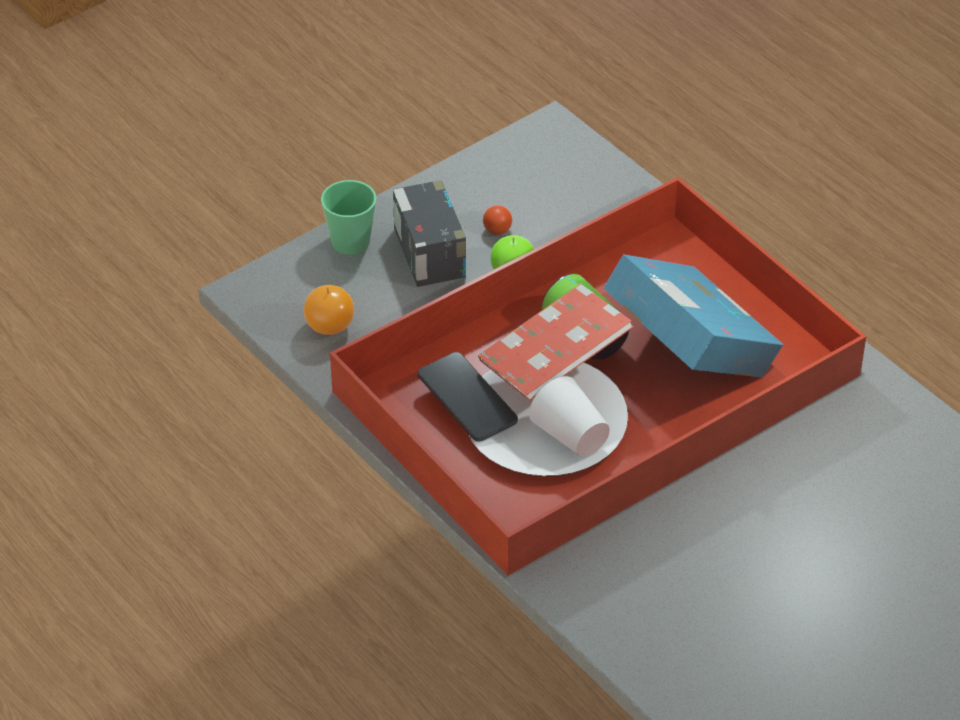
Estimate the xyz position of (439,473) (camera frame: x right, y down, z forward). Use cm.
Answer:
(-5.2, 14.6, 327.8)

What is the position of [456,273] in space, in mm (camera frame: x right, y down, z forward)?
(-33, -122, 3609)

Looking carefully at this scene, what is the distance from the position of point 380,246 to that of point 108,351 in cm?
95.2

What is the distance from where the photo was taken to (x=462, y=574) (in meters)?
4.106

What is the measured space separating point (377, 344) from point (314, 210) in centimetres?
129.6

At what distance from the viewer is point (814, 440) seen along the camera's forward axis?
3.401 metres

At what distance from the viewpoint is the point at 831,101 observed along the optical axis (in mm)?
4932

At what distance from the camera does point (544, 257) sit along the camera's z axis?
3.568 m

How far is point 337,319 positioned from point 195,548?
30.93 inches

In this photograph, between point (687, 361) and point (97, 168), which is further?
point (97, 168)

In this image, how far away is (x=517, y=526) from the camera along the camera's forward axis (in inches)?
129.59

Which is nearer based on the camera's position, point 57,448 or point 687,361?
point 687,361

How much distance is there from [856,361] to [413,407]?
1.978 feet

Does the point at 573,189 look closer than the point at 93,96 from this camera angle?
Yes

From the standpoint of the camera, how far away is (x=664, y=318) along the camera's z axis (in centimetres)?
339.1

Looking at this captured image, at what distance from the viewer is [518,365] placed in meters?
3.399

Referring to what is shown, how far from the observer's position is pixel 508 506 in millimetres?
3316
